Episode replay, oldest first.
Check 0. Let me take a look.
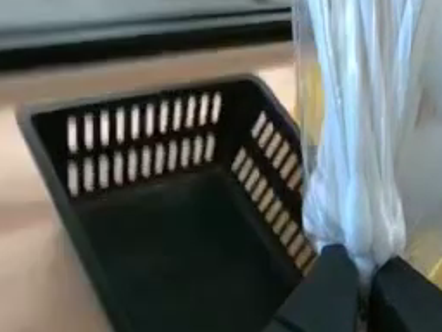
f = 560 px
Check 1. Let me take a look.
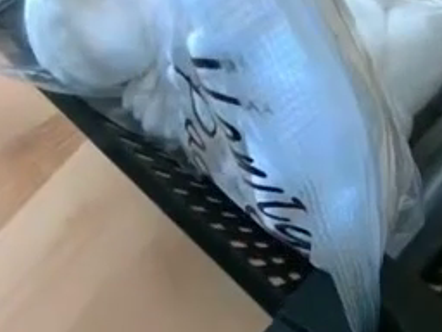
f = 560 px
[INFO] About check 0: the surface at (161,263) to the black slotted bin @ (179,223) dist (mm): 24
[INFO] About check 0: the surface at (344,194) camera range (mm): 97
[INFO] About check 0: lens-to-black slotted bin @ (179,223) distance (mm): 273
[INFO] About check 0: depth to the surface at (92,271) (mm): 190
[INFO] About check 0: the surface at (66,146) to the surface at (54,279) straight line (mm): 55
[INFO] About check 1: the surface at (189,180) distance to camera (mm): 151
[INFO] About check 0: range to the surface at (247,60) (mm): 377
